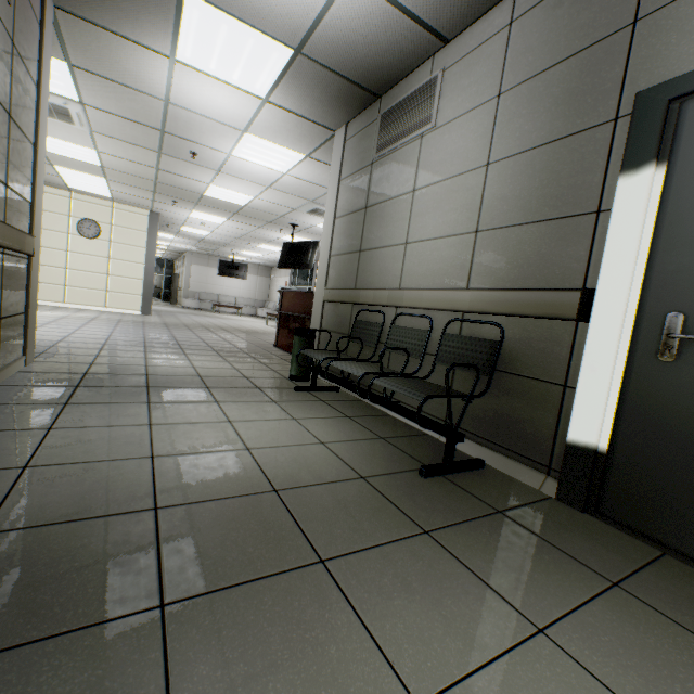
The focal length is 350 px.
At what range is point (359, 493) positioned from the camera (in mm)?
1729

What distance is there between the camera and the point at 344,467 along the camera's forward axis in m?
2.00

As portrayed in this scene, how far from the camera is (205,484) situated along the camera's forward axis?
1.62 m

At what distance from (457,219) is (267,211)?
24.7 ft

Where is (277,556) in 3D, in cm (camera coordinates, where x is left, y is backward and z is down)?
(25, -122, 74)

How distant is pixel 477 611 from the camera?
1.10 metres

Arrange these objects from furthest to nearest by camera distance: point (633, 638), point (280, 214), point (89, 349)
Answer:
point (280, 214)
point (89, 349)
point (633, 638)

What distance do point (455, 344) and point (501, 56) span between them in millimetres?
2113

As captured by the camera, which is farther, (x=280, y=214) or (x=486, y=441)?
(x=280, y=214)

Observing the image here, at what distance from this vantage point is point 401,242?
3.35m

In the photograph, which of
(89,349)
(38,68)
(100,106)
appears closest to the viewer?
(38,68)

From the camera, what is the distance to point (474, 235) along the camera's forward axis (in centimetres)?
262

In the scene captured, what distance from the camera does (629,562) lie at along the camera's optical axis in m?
1.47

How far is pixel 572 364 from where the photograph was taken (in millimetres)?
1970

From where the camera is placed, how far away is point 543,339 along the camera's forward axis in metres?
2.12

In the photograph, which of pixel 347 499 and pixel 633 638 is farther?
pixel 347 499

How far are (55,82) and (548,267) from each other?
20.2 ft

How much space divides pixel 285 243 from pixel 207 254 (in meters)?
11.5

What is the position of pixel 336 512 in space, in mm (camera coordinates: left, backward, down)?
(46, -1541, 734)

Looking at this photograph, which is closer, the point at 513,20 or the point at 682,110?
the point at 682,110

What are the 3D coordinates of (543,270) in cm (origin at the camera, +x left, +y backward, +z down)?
(-122, -215, -47)

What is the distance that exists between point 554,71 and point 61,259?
12.4 meters

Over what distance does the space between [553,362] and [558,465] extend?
1.94 feet
